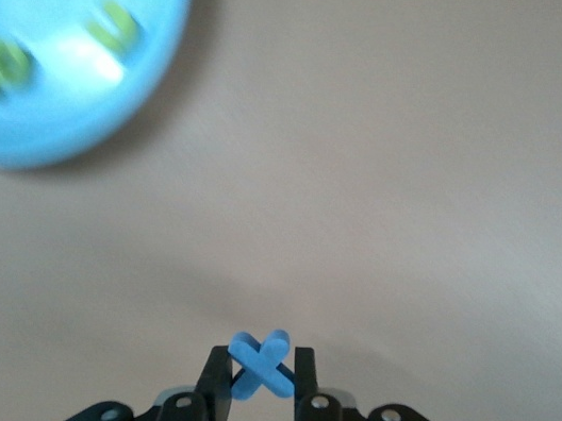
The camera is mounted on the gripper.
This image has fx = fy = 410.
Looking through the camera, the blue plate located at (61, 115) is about 0.227 metres away.
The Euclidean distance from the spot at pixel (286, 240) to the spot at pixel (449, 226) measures 0.087 metres.
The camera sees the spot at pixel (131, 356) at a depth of 0.232 metres.
